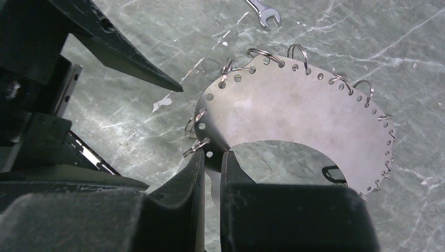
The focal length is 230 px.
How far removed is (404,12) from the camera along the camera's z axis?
372mm

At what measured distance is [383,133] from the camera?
0.169 meters

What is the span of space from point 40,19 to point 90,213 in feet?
0.494

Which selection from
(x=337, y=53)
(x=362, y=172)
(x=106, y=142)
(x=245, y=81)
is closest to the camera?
(x=245, y=81)

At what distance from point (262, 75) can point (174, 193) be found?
0.284 feet

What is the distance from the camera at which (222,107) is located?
0.134 metres

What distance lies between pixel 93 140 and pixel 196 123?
0.905 ft

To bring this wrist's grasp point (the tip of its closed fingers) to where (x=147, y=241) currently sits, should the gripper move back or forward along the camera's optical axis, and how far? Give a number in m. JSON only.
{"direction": "back", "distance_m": 0.117}

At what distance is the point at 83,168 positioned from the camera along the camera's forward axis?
0.184 m

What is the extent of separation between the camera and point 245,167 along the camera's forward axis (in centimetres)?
35.4

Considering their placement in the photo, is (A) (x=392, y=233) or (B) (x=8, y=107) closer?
(B) (x=8, y=107)

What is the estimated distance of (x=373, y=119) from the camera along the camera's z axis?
0.534 ft

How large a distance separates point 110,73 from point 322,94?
1.022 feet

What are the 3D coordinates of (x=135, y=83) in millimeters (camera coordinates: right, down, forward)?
(-138, -62, 343)

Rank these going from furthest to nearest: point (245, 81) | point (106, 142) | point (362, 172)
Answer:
point (106, 142) > point (362, 172) > point (245, 81)

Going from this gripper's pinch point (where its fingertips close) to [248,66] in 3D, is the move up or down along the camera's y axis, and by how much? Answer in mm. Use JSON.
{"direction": "up", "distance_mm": 52}

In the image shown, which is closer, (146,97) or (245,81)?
(245,81)

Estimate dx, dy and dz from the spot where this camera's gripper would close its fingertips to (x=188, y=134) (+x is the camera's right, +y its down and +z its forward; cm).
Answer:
(-5.2, -0.5, 19.8)

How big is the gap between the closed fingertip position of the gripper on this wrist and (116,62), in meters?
0.108

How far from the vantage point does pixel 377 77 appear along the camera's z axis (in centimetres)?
36.9

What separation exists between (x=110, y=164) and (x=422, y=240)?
519 mm

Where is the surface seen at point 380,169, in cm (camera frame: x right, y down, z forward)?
(12.4, 3.6, 18.1)

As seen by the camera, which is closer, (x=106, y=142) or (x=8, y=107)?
(x=8, y=107)

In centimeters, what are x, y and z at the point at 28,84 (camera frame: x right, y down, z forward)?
(-13.2, -2.7, 15.0)

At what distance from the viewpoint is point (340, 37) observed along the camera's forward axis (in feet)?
1.196

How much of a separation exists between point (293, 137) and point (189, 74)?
0.236 m

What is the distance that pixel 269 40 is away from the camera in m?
0.357
